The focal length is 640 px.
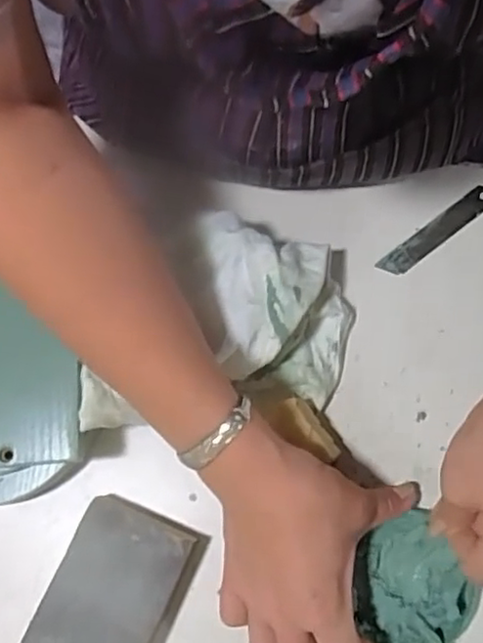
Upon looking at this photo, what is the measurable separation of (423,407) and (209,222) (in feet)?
0.598

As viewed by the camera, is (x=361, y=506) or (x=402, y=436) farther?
(x=402, y=436)

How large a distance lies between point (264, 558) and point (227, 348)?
119 millimetres

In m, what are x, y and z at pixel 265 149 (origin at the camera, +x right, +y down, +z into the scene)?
(0.015, -0.105, 0.390)

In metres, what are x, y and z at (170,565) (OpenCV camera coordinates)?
(-0.042, 0.145, 0.380)

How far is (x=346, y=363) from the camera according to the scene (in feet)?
1.375

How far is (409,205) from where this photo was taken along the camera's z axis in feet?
1.460

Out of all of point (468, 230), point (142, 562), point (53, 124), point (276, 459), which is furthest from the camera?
point (468, 230)

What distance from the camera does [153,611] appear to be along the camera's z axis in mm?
373

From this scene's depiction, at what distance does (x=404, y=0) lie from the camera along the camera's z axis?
24.6 centimetres

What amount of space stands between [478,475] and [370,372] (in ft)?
0.406

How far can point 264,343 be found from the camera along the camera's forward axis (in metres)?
0.381

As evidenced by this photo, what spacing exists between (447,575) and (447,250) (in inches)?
8.40

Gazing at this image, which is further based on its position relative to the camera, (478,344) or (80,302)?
(478,344)

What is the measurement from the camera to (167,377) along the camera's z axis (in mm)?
315

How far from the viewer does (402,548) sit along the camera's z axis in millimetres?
376

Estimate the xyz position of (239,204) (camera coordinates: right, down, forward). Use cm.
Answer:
(-0.1, -8.2, 44.9)

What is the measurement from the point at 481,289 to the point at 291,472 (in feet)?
0.649

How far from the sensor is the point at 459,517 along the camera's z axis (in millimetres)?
341

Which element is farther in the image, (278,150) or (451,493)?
(278,150)

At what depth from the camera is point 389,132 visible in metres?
0.377

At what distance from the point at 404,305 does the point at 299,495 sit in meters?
0.167

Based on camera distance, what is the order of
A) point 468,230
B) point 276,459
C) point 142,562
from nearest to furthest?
point 276,459 → point 142,562 → point 468,230
